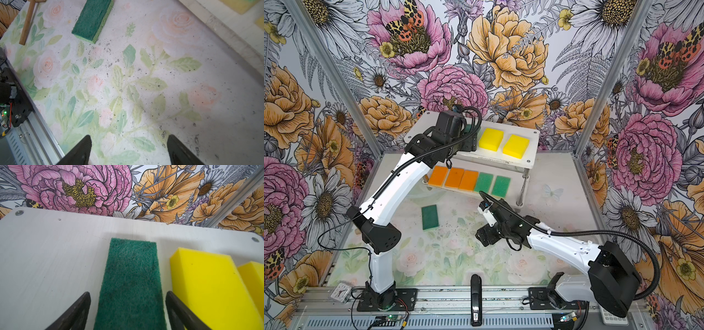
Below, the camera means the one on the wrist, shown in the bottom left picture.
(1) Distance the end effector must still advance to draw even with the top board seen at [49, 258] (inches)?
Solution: Roughly 2.1in.
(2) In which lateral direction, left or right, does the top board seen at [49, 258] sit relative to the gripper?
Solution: Left for the top board seen at [49, 258].
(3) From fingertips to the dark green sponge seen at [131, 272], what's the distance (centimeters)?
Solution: About 2.7cm from the dark green sponge seen at [131, 272].
